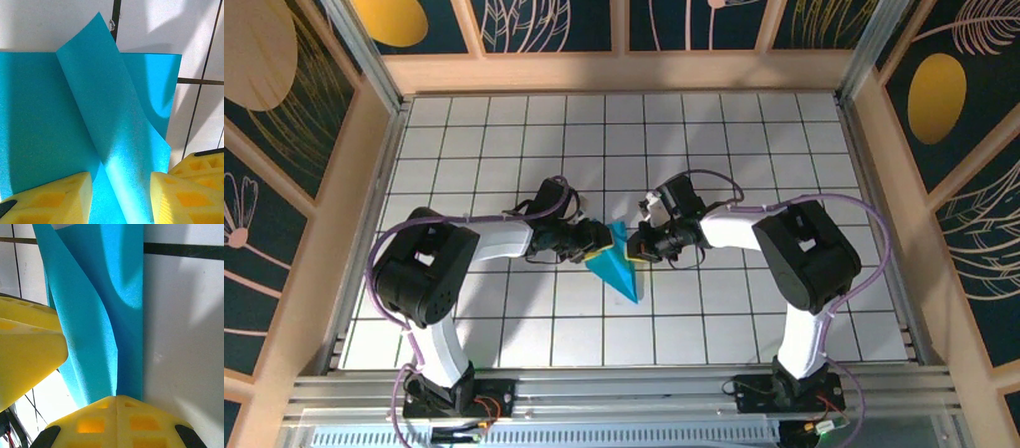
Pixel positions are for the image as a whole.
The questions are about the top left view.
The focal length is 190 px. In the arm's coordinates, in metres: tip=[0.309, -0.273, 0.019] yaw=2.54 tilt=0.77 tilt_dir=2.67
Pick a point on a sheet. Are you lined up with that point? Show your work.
Sheet: at (29, 117)
Going straight down, the gripper lands at: (119, 180)
Offset right in the image ≈ -0.033 m
Offset up in the image ≈ 0.041 m
Image right, in the arm's axes = (cos(yaw), sin(yaw)) = (cos(2.54), sin(2.54)) = (-0.824, 0.566)
Image up, in the arm's axes = (-sin(yaw), cos(yaw)) = (-0.566, -0.824)
Move = offset right · image right + offset up · image up = -0.033 · (-0.824, 0.566) + 0.041 · (-0.566, -0.824) = (0.004, -0.052) m
New position = tip + move = (0.309, -0.273) + (0.004, -0.052) = (0.313, -0.325) m
Length of the move = √(0.004² + (-0.052)²) = 0.052 m
Lined up (within 0.02 m)? 0.052 ≥ 0.02, so no
